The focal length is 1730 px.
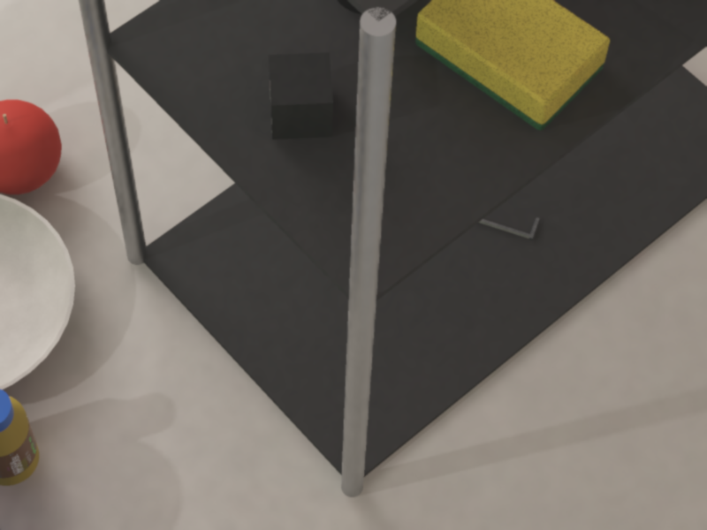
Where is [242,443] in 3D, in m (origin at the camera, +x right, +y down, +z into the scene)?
(-0.081, 0.131, 1.268)

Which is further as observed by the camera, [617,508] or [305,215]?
[617,508]

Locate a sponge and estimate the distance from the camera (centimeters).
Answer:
(515, 51), 106.2 centimeters

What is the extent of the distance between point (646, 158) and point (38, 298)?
49.4 cm

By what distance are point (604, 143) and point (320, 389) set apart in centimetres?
31.7

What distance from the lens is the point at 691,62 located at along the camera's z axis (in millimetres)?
1444

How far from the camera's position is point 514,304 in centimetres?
132.3

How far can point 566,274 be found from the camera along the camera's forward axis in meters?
1.337

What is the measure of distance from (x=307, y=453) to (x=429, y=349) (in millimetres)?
123

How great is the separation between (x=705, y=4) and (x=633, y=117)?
0.292m

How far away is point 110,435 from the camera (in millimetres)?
1269

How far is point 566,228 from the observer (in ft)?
4.453

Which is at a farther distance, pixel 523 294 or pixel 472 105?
pixel 523 294

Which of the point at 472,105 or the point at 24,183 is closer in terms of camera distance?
the point at 472,105

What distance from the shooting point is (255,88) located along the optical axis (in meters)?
1.082

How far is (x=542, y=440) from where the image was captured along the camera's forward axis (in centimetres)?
127.5

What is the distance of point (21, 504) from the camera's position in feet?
4.073

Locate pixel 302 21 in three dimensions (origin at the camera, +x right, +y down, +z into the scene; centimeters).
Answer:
(-3.3, -15.6, 110.8)
